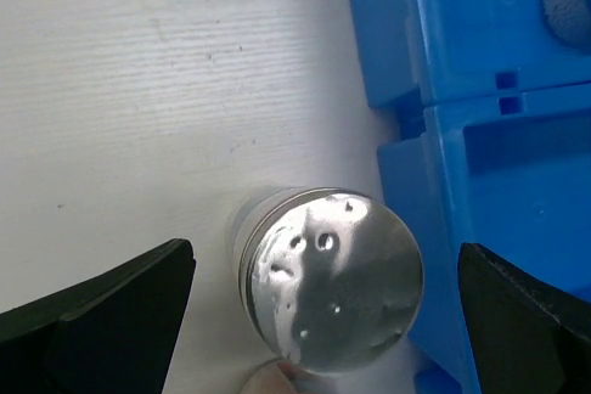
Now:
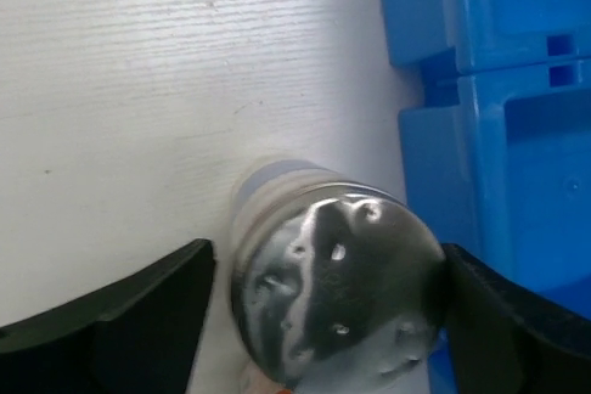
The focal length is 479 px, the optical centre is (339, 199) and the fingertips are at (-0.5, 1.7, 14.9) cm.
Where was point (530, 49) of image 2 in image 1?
[482, 83]
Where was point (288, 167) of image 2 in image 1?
[280, 189]
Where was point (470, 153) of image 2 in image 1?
[437, 173]
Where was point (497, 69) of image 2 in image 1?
[456, 101]
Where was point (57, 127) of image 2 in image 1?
[69, 165]
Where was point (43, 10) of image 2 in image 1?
[62, 63]
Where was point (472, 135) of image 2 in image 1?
[438, 156]
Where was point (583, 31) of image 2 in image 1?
[524, 68]
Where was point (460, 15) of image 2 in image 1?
[421, 56]
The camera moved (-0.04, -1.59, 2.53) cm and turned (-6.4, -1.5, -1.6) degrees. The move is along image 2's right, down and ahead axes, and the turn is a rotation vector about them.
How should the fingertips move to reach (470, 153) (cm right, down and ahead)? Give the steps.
Same point in image 1: (437, 173)
Lens distortion: small
Without the rotation = (437, 173) rotated by (6.4, 1.5, 1.6) degrees = (453, 121)
Parallax in y = 121 - 153 = -32 px
Pixels from centre = 121 - 199 = -78 px
Depth = (focal length · move down - pixels from centre · move ahead) / parallax = (479 · (-1.59) - (-78) · 2.53) / (-32) = (-761.61 - (-197.34)) / (-32) = -564.27 / (-32) = 17.6 cm
Right of the camera = (x - centre x) · depth / focal length = (470 - 339) · 17.6 / 479 = 4.8 cm
Down from the camera = (y - centre y) · depth / focal length = (153 - 199) · 17.6 / 479 = -1.7 cm
From the fingertips = (right, down, depth) - fingertips = (4.8, -1.7, 17.6) - (-0.5, 1.7, 14.9) = (5.3, -3.4, 2.7) cm
Between the fingers? no
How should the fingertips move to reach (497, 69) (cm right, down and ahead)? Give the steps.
Same point in image 1: (456, 101)
Lens distortion: small
Without the rotation = (456, 101) rotated by (6.4, 1.5, 1.6) degrees = (477, 46)
Parallax in y = 46 - 69 = -23 px
Pixels from centre = 46 - 199 = -153 px
Depth = (focal length · move down - pixels from centre · move ahead) / parallax = (479 · (-1.59) - (-153) · 2.53) / (-23) = (-761.61 - (-387.09)) / (-23) = -374.52 / (-23) = 16.3 cm
Right of the camera = (x - centre x) · depth / focal length = (497 - 339) · 16.3 / 479 = 5.4 cm
Down from the camera = (y - centre y) · depth / focal length = (69 - 199) · 16.3 / 479 = -4.4 cm
From the fingertips = (right, down, depth) - fingertips = (5.4, -4.4, 16.3) - (-0.5, 1.7, 14.9) = (5.9, -6.1, 1.4) cm
Between the fingers? no
